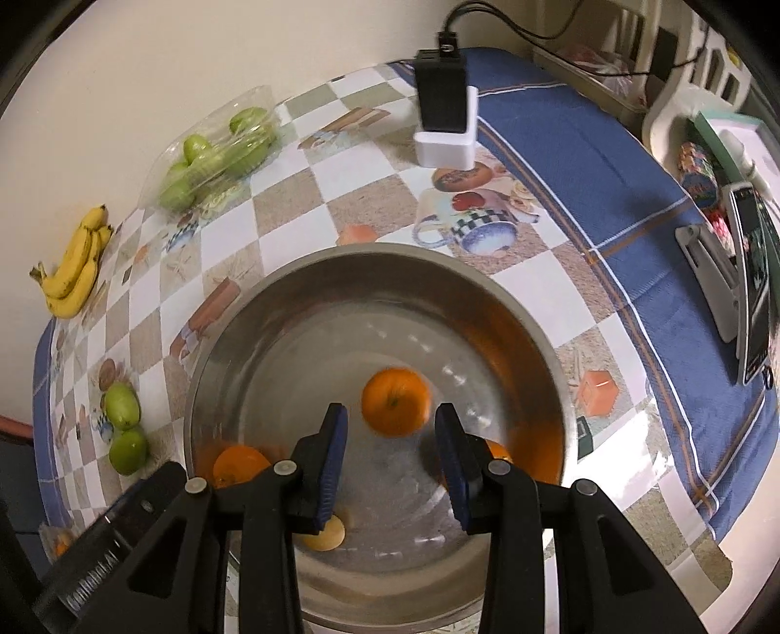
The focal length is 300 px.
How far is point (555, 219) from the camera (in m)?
0.19
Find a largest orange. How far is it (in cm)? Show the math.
Location: (396, 397)
Endpoints: (361, 402), (430, 402)
Apparent size = 430 - 361 = 69 px
Actual size ≈ 3.6 cm
Distance from the camera = focal length * actual size / apparent size = 300 * 3.6 / 69 = 15.7 cm
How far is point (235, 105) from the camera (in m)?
0.27
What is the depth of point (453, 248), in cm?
19.8
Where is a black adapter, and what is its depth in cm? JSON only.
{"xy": [451, 100], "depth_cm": 16.5}
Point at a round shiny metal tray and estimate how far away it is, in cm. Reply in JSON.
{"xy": [342, 313], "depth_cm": 19.7}
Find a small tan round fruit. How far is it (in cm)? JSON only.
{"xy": [331, 536], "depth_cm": 14.3}
